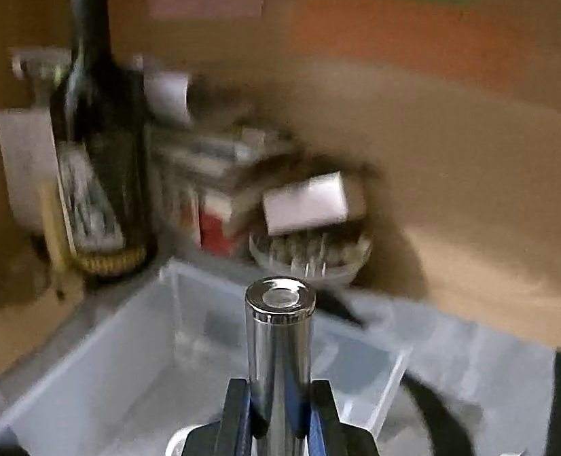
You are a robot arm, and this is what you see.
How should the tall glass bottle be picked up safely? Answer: Grip it firmly around the body and keep it upright so it doesn't tip or break.
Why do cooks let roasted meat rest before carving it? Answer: So it keeps its juices
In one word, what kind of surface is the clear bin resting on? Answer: Table
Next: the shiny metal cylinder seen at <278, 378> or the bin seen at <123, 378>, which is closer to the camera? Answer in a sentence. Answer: Of the bin seen at <123, 378> and the shiny metal cylinder seen at <278, 378>, the one nearer the lens is the shiny metal cylinder.
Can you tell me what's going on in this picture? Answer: A gripper is holding a shiny metal cylinder upright over a translucent plastic bin, with a dark bottle, a stack of items and a small bowl blurred behind it.
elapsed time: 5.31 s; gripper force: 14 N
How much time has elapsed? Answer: 5.31 s
